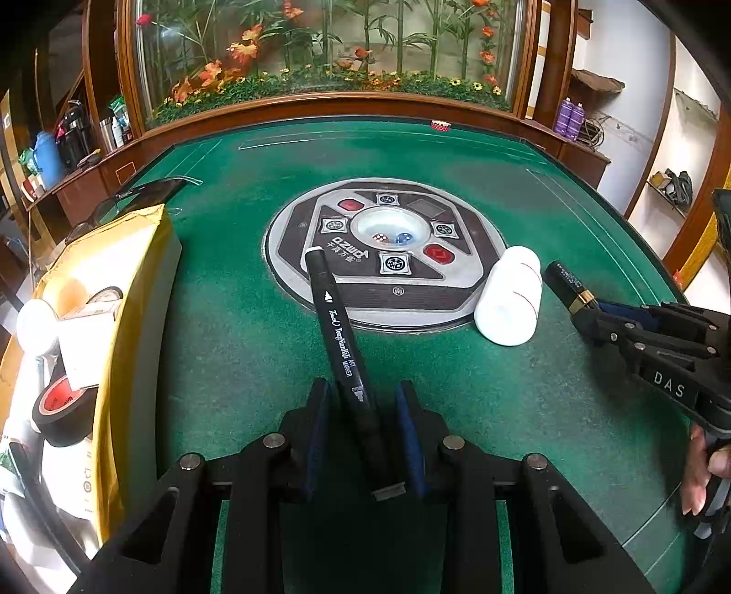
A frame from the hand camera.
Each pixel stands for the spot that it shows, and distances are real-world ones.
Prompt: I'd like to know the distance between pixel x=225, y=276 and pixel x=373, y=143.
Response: 30.8 centimetres.

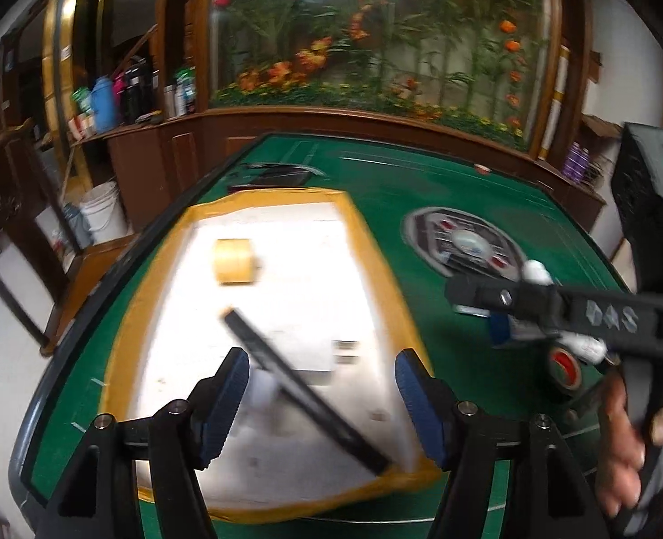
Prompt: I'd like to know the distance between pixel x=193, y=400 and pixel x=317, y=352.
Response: 10.4 centimetres.

